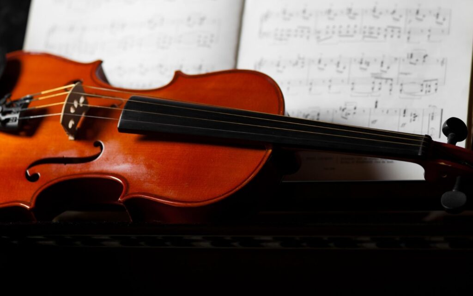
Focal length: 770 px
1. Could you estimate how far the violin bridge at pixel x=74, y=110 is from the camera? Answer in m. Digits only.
0.619
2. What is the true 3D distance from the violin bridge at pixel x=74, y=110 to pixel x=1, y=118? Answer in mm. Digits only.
66
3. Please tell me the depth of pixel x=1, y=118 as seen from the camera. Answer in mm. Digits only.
637
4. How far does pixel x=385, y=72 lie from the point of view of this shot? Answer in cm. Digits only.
65.1
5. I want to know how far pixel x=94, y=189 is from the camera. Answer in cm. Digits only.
59.9
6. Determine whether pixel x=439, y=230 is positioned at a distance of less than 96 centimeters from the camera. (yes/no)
yes
